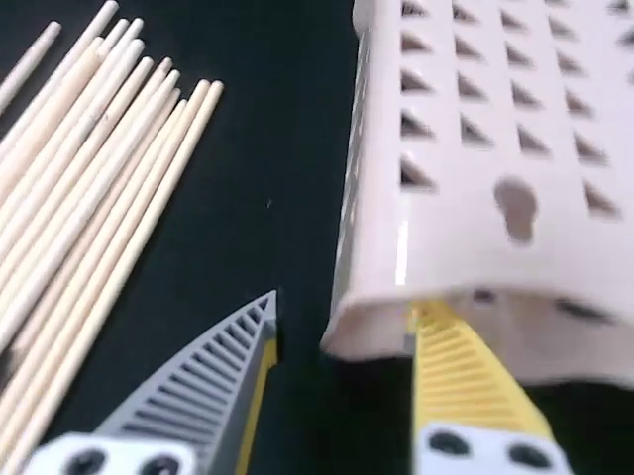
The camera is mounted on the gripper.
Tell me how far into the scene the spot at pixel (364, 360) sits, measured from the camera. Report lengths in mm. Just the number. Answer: 167
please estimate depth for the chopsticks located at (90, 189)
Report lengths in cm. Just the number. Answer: 19.1
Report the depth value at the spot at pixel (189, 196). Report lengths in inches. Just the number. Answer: 7.7
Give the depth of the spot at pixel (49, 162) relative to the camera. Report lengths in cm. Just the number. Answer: 19.8
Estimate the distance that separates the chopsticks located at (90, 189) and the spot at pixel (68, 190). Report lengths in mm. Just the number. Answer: 10
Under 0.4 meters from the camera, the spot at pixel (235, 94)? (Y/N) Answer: Y
